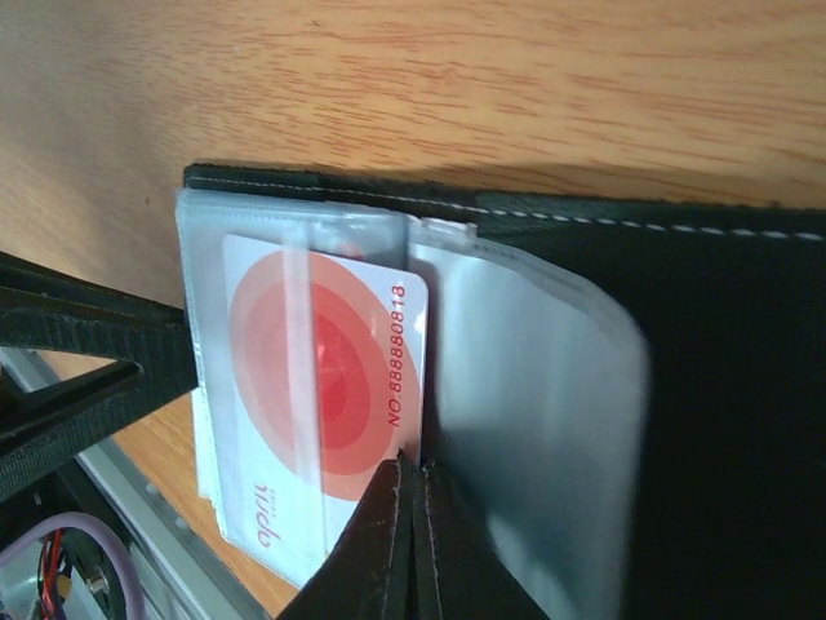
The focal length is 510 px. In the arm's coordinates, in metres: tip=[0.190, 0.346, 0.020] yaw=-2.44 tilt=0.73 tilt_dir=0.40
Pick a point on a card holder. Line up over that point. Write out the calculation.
Card holder: at (720, 284)
Spot straight below the gripper: (412, 486)
Error right in the picture ≈ 0.043 m
Error up in the picture ≈ 0.043 m
Picture right, in the arm's axes = (cos(yaw), sin(yaw)) = (cos(-2.44), sin(-2.44)) = (-0.764, -0.645)
Picture up, in the arm's axes = (-sin(yaw), cos(yaw)) = (0.645, -0.764)
Move = error right × picture right + error up × picture up = 0.043 × (-0.764, -0.645) + 0.043 × (0.645, -0.764) = (-0.005, -0.061) m
New position = tip + move = (0.190, 0.346) + (-0.005, -0.061) = (0.185, 0.285) m
Distance to move = √((-0.005)² + (-0.061)²) = 0.061 m
Lined up already (within 0.02 m)? 0.061 ≥ 0.02, so no
